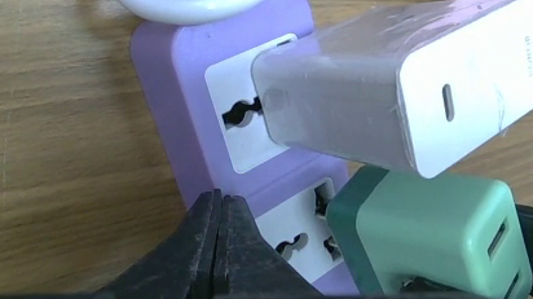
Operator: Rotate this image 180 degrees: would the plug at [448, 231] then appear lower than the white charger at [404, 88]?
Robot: no
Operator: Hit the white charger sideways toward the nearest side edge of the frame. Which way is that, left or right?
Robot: right
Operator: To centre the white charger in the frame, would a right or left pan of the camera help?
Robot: right
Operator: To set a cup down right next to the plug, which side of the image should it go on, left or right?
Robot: right
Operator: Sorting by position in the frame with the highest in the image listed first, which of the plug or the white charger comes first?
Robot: the white charger
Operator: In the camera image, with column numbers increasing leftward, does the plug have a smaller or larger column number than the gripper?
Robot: smaller
